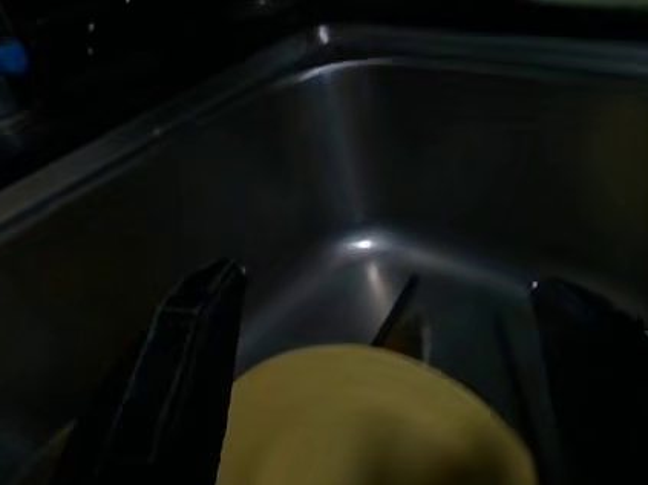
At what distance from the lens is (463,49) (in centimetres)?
45.2

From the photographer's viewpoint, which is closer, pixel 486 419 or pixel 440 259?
pixel 486 419

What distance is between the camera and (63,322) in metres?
0.415

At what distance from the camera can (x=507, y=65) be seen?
42.6 centimetres

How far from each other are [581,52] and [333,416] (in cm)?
28.5

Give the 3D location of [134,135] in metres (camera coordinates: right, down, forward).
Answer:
(-0.134, -0.076, 0.437)

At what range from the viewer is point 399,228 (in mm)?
550

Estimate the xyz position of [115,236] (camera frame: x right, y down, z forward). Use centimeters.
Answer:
(-14.2, -0.5, 42.8)

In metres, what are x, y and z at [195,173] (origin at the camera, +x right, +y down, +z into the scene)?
(-0.095, -0.051, 0.459)

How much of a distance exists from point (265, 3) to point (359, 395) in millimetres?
351

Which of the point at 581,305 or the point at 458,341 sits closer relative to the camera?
the point at 581,305

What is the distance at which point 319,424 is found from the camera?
0.378 meters

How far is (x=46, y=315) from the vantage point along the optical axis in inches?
16.00

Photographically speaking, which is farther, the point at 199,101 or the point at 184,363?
the point at 199,101

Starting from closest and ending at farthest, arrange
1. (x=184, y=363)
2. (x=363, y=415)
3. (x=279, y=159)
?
(x=184, y=363)
(x=363, y=415)
(x=279, y=159)

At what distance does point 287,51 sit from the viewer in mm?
516

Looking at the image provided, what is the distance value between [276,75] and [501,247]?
231 millimetres

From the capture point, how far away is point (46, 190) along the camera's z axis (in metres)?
0.400

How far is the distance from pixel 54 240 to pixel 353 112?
0.826 feet

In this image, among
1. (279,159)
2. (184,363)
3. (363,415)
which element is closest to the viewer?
(184,363)

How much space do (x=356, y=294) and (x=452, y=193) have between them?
0.122 metres

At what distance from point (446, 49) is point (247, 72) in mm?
158

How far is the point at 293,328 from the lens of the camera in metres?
0.522
